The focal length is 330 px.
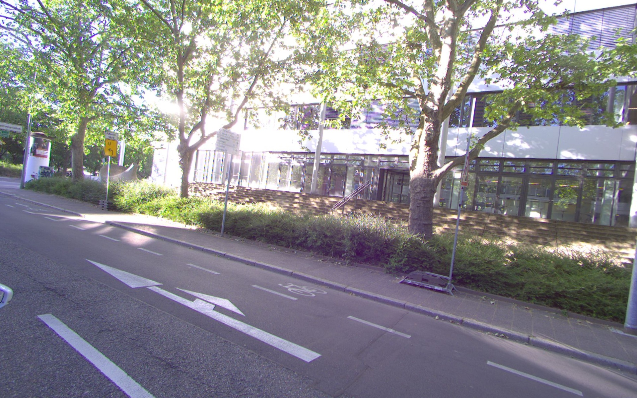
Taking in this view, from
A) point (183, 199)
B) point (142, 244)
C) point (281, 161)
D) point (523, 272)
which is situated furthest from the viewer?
point (281, 161)

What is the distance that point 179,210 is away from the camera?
1316 cm

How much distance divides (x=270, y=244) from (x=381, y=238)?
12.2ft

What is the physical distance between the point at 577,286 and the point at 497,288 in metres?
1.46

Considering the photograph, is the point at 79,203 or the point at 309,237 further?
the point at 79,203

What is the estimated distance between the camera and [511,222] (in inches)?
551

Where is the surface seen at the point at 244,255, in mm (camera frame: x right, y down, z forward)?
(-2036, 1230, 8848)

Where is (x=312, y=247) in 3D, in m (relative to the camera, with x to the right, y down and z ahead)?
(-0.24, 1.17, 9.97)

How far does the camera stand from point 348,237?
9093 millimetres

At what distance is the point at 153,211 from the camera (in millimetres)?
13896

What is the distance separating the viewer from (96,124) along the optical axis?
67.8 feet

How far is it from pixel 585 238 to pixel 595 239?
1.00 feet

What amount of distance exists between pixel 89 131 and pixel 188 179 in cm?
1113

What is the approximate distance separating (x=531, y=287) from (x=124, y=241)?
991 centimetres

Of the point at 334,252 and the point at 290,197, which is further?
the point at 290,197

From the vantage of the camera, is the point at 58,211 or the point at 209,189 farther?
the point at 209,189

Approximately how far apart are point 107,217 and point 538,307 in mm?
14331

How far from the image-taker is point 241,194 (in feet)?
72.5

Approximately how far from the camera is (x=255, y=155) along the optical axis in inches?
1358

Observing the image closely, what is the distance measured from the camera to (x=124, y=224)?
11800mm

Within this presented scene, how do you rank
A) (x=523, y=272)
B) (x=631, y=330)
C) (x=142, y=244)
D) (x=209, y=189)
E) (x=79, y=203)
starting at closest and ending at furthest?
(x=631, y=330) → (x=523, y=272) → (x=142, y=244) → (x=79, y=203) → (x=209, y=189)

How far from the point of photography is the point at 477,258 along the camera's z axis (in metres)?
7.69

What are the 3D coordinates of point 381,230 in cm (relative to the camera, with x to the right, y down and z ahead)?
(173, 61, 924)
